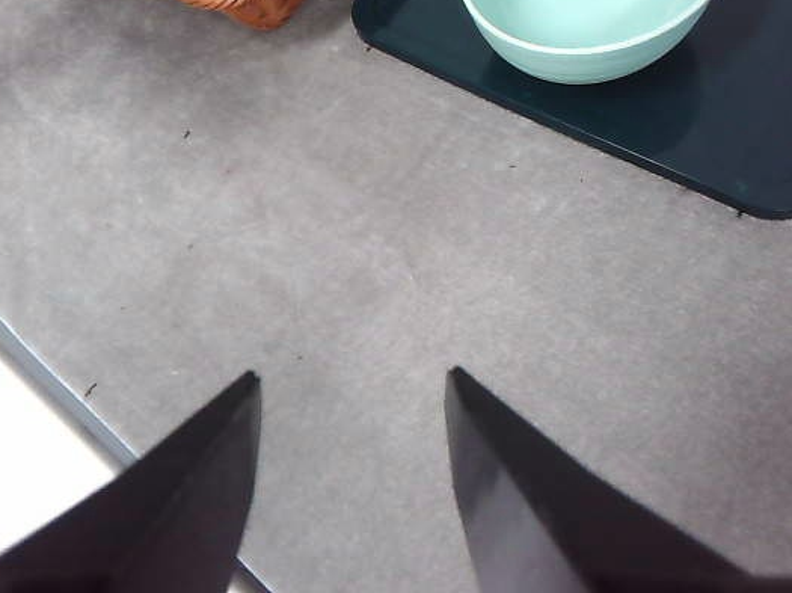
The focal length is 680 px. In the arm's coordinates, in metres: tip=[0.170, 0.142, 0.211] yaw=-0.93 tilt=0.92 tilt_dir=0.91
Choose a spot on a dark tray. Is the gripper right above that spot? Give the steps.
Dark tray: at (721, 118)
Spot straight below the gripper: (500, 513)
Offset right in the picture ≈ 0.121 m
Offset up in the picture ≈ 0.167 m
Picture right, in the arm's axes = (cos(yaw), sin(yaw)) = (cos(-0.93), sin(-0.93)) = (0.598, -0.802)
Picture up, in the arm's axes = (-sin(yaw), cos(yaw)) = (0.802, 0.598)
Move = offset right · picture right + offset up · picture up = 0.121 · (0.598, -0.802) + 0.167 · (0.802, 0.598) = (0.206, 0.003) m
Goal = tip + move = (0.170, 0.142) + (0.206, 0.003) = (0.376, 0.145) m
Distance to move = √(0.206² + 0.003²) = 0.206 m
Lined up (within 0.02 m)? 0.206 ≥ 0.02, so no
